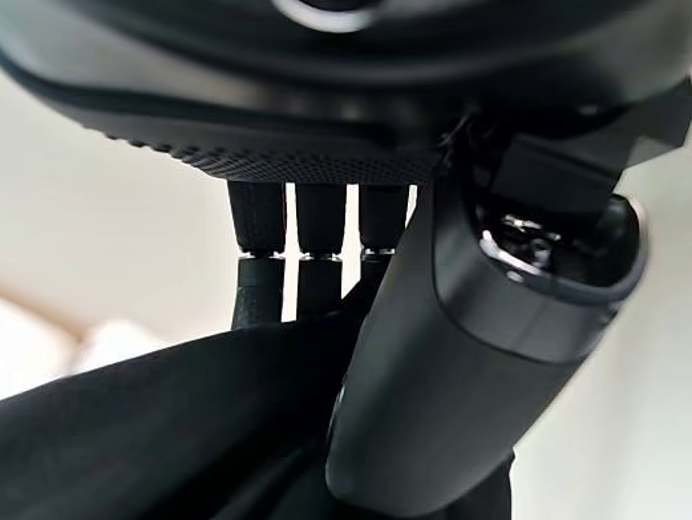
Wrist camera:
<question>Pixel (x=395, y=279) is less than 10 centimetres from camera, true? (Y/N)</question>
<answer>Y</answer>
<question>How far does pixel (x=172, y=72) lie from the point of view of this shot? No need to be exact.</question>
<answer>Around 5 centimetres</answer>
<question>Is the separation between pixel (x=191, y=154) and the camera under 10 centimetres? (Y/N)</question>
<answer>Y</answer>
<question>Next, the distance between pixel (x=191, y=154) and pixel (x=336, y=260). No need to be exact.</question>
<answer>Around 8 centimetres</answer>
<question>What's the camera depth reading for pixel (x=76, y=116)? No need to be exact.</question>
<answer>Around 6 centimetres</answer>
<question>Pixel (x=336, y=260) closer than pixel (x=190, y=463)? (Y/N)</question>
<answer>N</answer>
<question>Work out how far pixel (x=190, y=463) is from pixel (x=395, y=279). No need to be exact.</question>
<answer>Around 6 centimetres</answer>
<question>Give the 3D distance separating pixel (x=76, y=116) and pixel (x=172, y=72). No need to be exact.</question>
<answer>Around 2 centimetres</answer>
